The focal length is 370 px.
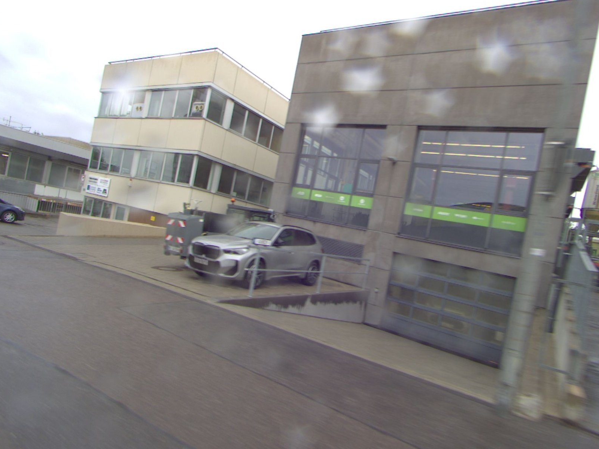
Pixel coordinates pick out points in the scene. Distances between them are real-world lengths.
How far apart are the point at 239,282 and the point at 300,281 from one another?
3.39 meters

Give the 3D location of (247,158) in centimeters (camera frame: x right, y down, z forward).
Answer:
(-287, -356, 2095)

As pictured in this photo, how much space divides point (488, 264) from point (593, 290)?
695cm

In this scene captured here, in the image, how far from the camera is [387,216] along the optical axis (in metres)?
12.3

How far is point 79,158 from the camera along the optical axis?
32.0 meters

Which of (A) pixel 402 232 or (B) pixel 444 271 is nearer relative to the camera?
(B) pixel 444 271

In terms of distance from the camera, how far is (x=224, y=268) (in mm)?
8226

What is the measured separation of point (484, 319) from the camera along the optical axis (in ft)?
34.3

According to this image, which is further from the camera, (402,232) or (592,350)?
(402,232)

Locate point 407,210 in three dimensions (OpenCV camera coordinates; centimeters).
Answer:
(361, -45, 1220)

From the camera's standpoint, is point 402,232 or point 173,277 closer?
point 173,277

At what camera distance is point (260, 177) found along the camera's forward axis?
862 inches

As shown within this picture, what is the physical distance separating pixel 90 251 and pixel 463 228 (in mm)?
11352

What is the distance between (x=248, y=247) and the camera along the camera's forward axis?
28.2 ft

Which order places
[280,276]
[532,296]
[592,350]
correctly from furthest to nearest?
[280,276] > [592,350] > [532,296]

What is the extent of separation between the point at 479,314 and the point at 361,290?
3.56 metres

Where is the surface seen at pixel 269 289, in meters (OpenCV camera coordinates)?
(-0.75, 1.55, 9.24)

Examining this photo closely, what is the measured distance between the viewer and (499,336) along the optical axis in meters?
10.7

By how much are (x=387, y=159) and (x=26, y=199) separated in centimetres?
3231

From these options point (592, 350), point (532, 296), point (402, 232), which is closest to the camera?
point (532, 296)

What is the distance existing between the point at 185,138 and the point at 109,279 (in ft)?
40.9

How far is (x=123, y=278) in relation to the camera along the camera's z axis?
25.3 feet

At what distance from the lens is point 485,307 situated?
411 inches
